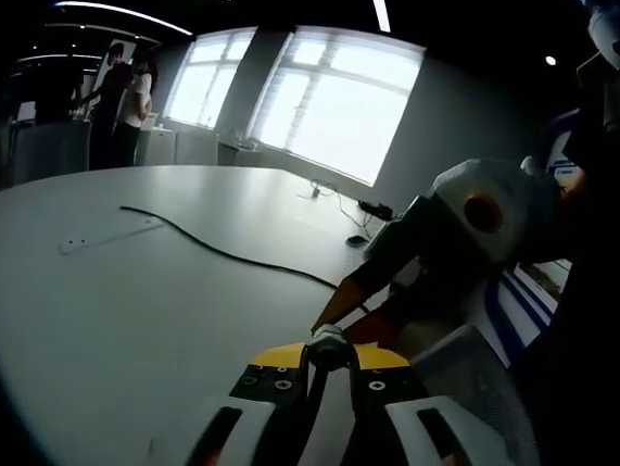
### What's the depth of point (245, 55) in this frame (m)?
approximately 2.580 metres

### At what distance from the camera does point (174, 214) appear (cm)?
approximately 58.8 centimetres

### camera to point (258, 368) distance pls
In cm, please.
approximately 8.1 centimetres

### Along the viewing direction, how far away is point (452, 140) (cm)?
approximately 178.0 centimetres

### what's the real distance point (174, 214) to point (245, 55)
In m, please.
approximately 3.321 metres

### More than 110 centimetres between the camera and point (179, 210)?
no

